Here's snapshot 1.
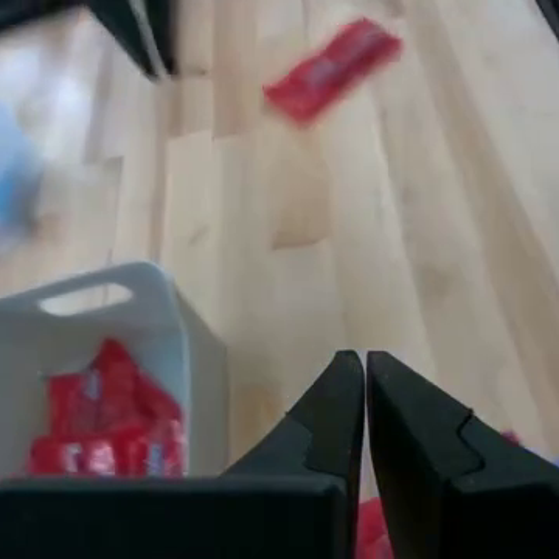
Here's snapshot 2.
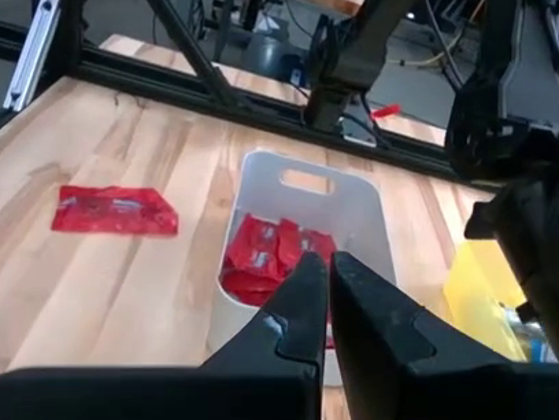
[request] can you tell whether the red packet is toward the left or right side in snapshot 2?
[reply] Left
